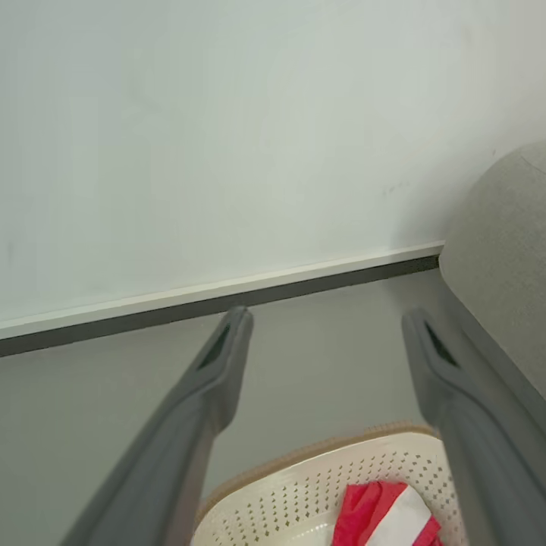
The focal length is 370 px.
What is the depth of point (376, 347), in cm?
65.2
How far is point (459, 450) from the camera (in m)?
0.071
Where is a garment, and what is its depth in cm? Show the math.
Location: (384, 513)
Endpoints: (340, 513), (431, 513)
Size in pixels = 431 - 340 = 91 px
Actual size ≈ 10.4 cm
Distance from the camera = focal length · actual size / size in pixels = 370 · 10.4 / 91 = 42.3 cm
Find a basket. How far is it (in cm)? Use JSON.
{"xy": [273, 506], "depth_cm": 38.7}
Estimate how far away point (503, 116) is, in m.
0.616
